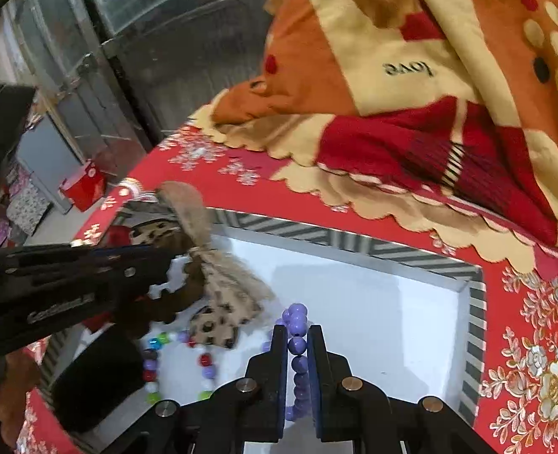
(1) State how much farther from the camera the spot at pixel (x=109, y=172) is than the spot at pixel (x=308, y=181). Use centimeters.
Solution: Around 157 centimetres.
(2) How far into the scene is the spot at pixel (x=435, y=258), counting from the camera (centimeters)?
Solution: Around 15 centimetres.
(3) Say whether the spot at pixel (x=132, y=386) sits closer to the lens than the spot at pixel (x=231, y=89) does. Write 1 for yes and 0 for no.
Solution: 1
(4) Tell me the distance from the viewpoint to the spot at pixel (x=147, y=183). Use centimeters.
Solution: Around 33 centimetres.
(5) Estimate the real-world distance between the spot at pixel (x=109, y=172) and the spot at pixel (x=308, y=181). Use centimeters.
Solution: Around 218 centimetres.
